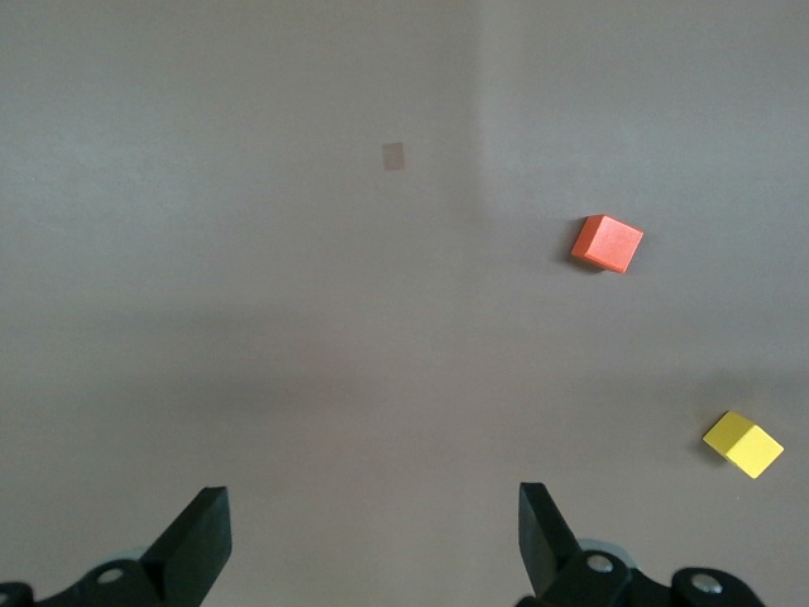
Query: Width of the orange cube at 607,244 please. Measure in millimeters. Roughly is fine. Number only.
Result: 63
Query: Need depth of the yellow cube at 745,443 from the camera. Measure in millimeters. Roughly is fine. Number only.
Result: 558
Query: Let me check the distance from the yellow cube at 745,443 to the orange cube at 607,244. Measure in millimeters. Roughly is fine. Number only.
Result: 285
